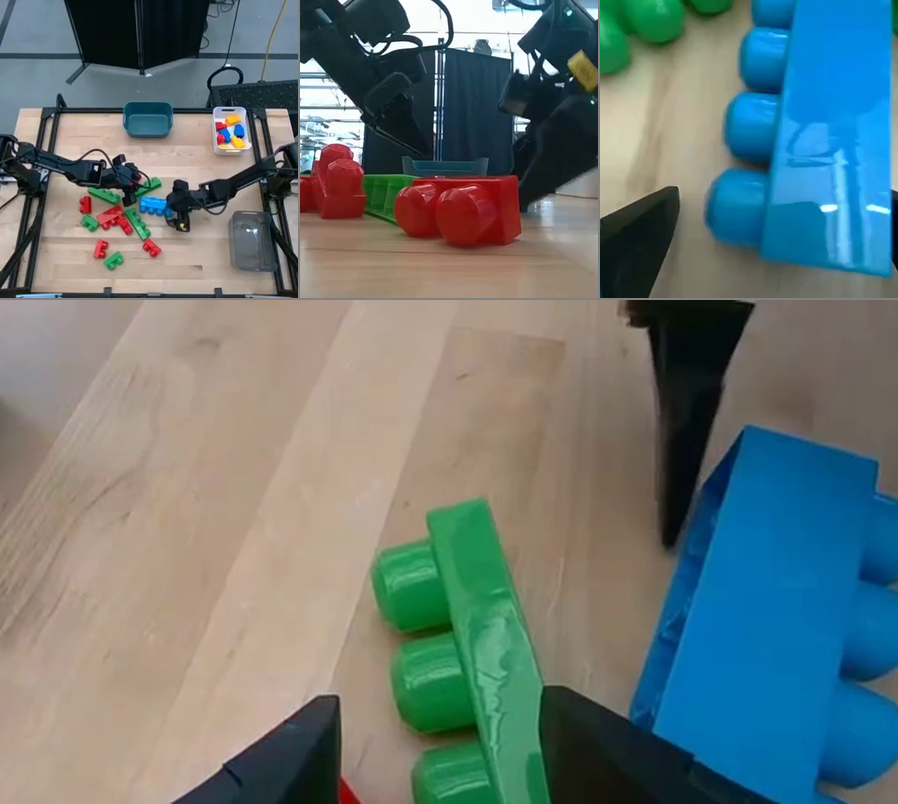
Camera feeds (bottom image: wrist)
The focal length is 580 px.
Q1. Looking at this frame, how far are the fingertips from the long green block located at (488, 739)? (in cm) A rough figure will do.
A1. 4 centimetres.

